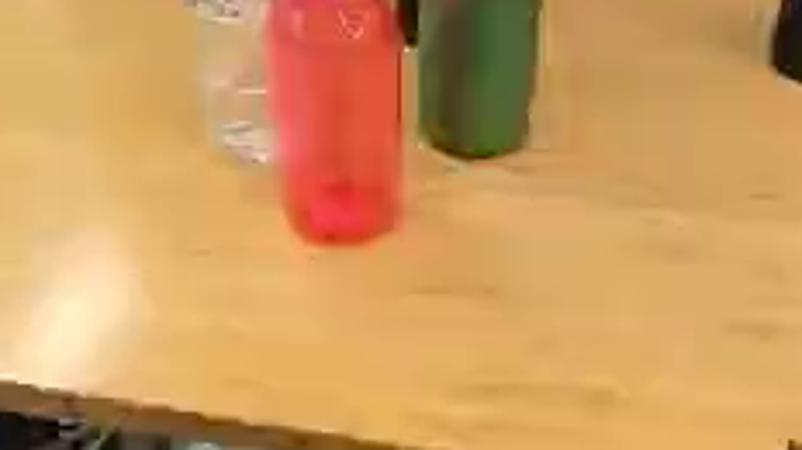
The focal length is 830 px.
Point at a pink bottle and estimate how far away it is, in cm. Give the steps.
Position in the image: (330, 32)
Edge pixels: (271, 72), (399, 68)
Apparent size = √((399 − 271)² + (72 − 68)²) = 128 px
Physical size ≈ 6.2 cm
Depth = focal length × physical size ÷ apparent size = 830 × 6.2 ÷ 128 = 40.2 cm
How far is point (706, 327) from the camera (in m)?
0.418
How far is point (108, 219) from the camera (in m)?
0.469
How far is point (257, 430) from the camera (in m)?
0.367
